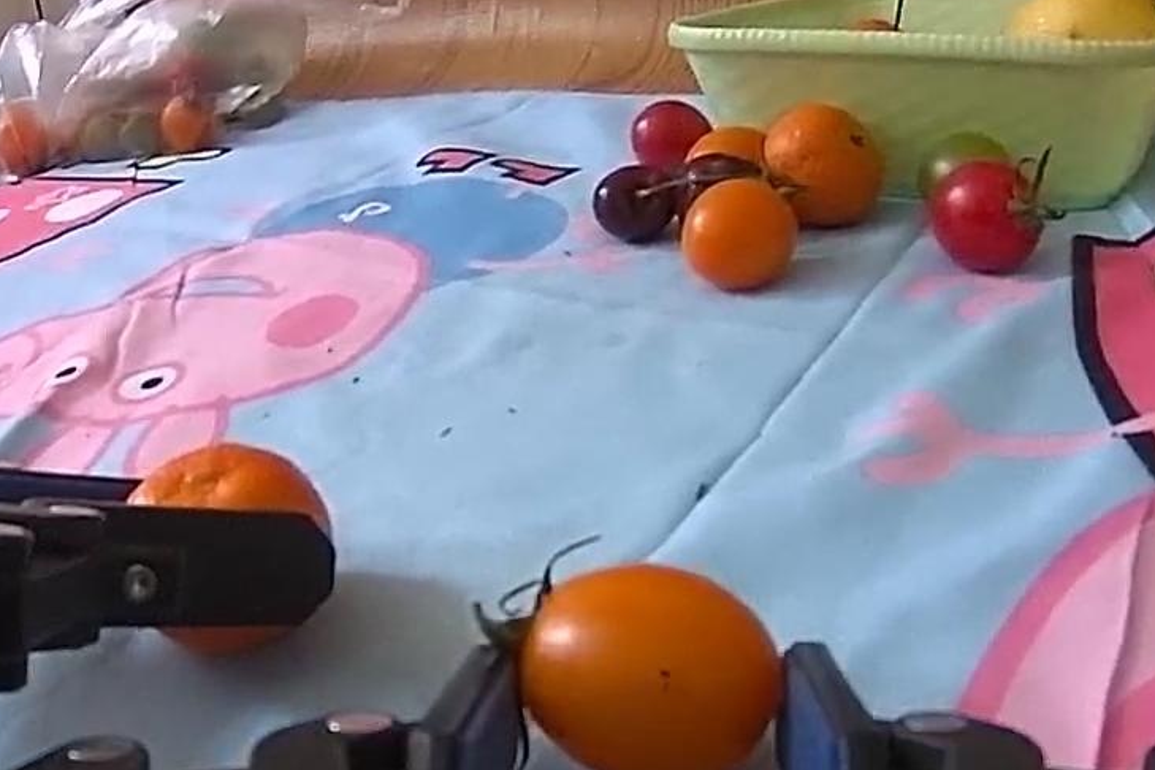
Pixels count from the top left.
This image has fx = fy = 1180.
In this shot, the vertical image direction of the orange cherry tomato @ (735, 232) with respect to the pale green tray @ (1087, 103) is down.
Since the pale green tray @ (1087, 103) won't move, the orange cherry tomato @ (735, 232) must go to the right in the image to meet it.
